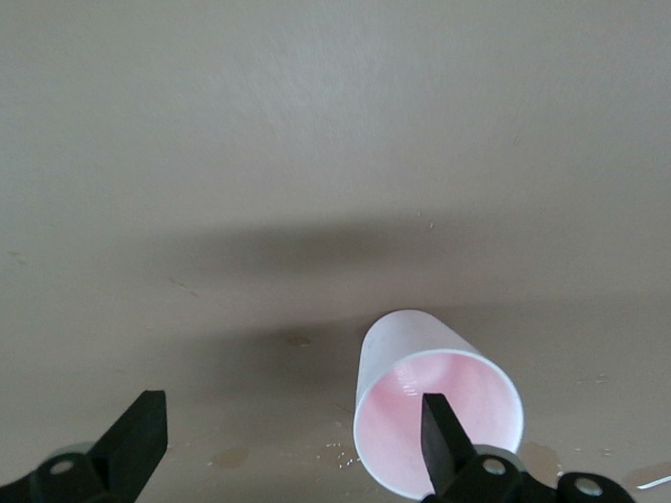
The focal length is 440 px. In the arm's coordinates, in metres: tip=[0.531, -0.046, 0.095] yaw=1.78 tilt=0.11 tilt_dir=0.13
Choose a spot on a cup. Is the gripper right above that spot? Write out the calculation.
Cup: at (413, 356)
Spot straight below the gripper: (308, 304)
Offset right in the image ≈ 0.051 m
Offset up in the image ≈ 0.003 m
Image right, in the arm's axes = (cos(yaw), sin(yaw)) = (cos(1.78), sin(1.78)) = (-0.208, 0.978)
Image up, in the arm's axes = (-sin(yaw), cos(yaw)) = (-0.978, -0.208)
Move = offset right × image right + offset up × image up = 0.051 × (-0.208, 0.978) + 0.003 × (-0.978, -0.208) = (-0.014, 0.049) m
New position = tip + move = (0.531, -0.046) + (-0.014, 0.049) = (0.517, 0.003) m
Length of the move = √((-0.014)² + 0.049²) = 0.051 m
Lined up (within 0.02 m)? 0.051 ≥ 0.02, so no
